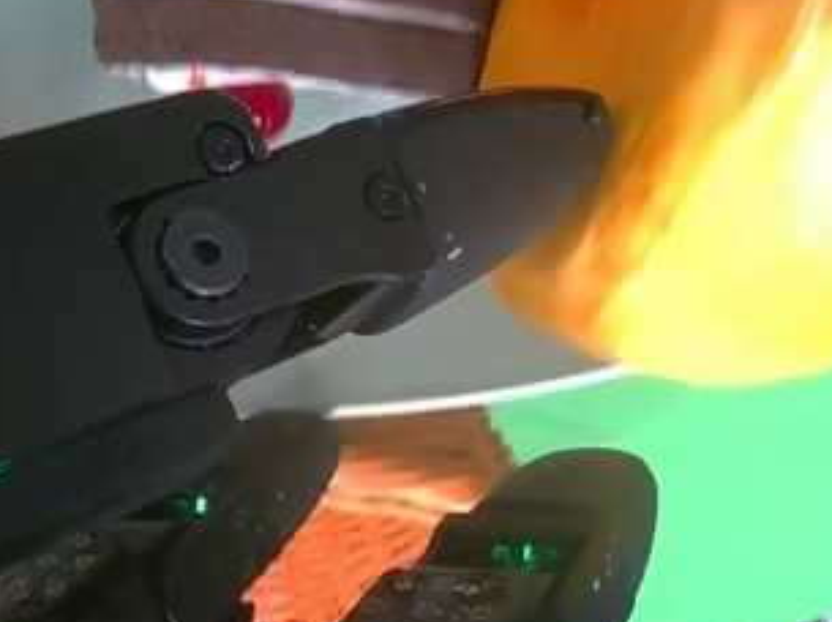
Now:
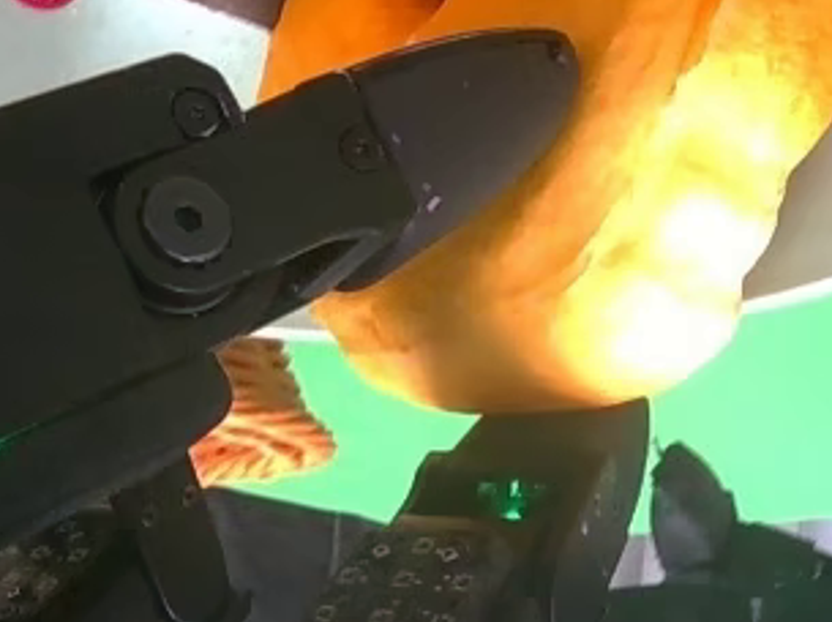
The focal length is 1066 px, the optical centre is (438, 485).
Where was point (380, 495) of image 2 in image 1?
hidden
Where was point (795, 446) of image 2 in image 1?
out of view
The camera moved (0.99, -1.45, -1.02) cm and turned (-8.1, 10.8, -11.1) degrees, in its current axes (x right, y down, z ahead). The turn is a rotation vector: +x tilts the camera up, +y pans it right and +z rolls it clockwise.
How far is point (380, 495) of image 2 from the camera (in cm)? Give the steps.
In image 1: hidden, so can't triangulate
Estimated depth ~ 71.9 cm
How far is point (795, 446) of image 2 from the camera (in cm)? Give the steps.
In image 1: out of view, so can't triangulate
Estimated depth ~ 53.2 cm
